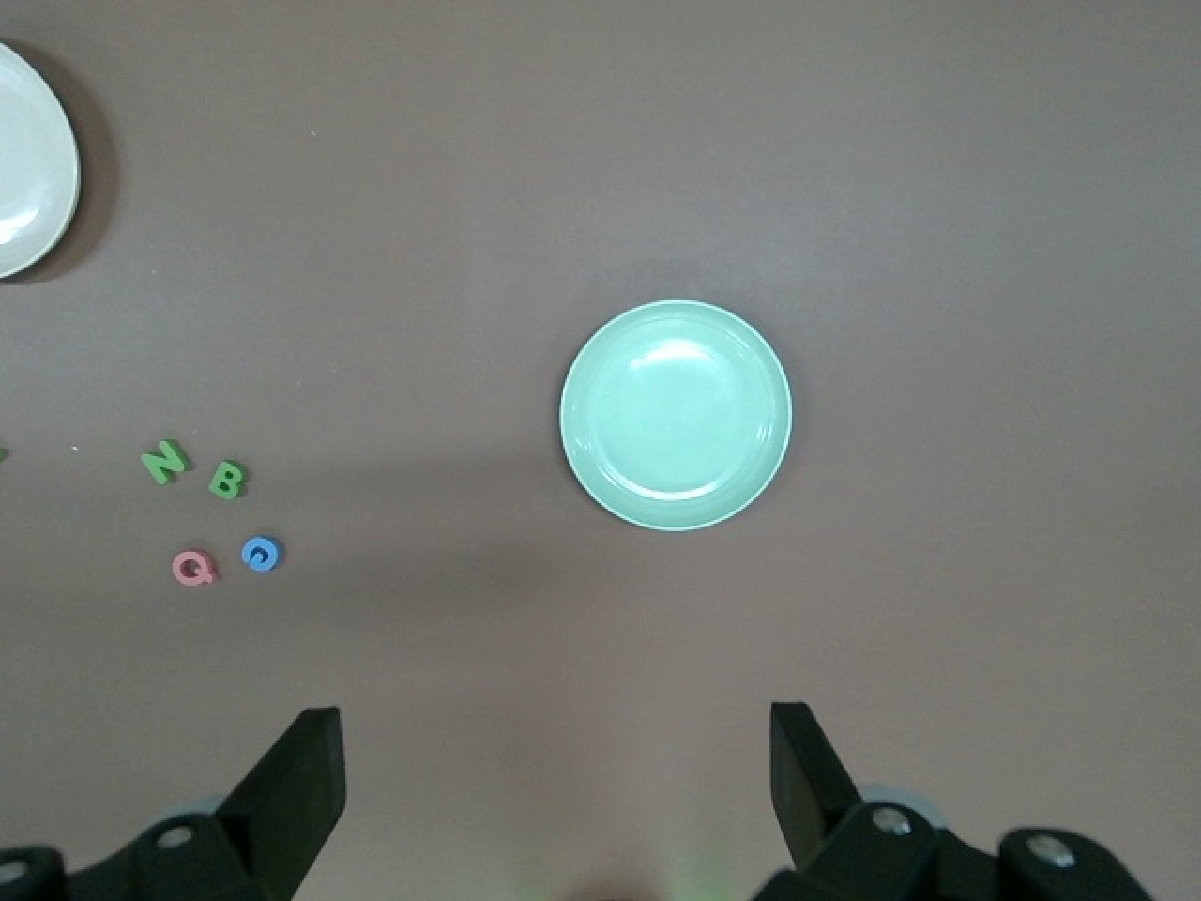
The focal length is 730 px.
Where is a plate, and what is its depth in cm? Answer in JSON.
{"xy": [678, 402], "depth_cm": 63.7}
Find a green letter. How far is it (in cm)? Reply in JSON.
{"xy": [169, 460], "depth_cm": 64.3}
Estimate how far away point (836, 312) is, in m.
0.628
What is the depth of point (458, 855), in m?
0.708
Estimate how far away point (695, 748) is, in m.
0.690
